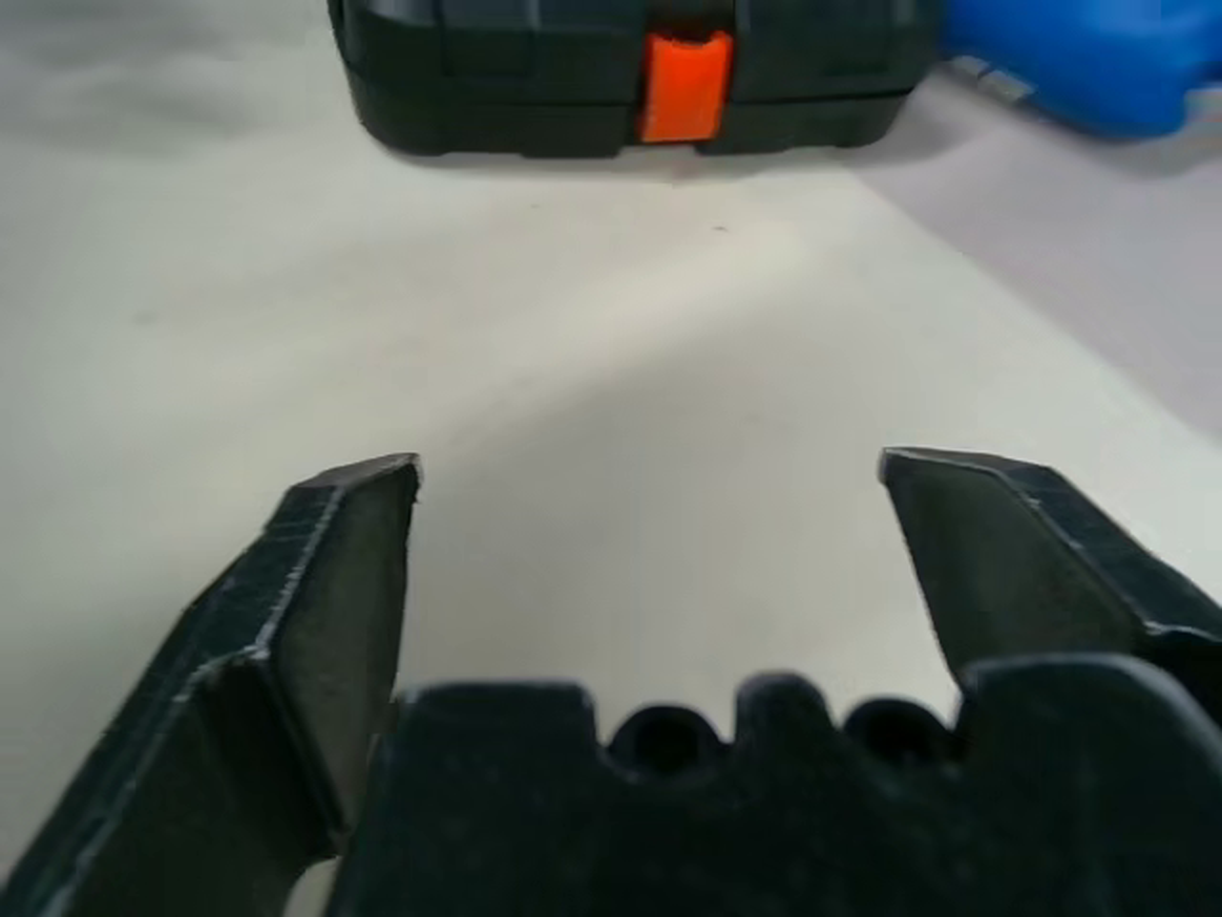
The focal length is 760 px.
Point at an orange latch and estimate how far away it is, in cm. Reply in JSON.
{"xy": [684, 71], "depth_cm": 25.0}
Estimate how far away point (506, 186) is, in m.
0.257
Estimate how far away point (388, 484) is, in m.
0.087
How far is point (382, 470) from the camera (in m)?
0.086
